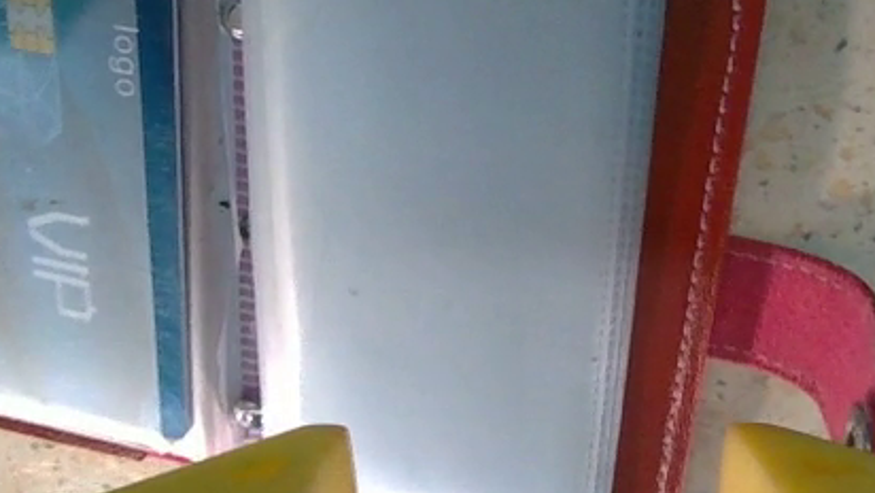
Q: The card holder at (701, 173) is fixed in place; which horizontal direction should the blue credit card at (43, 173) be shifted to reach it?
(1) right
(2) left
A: (1)
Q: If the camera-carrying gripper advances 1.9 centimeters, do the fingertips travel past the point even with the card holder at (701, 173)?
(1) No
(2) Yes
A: (1)
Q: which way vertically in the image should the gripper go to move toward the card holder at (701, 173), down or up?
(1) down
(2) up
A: (2)
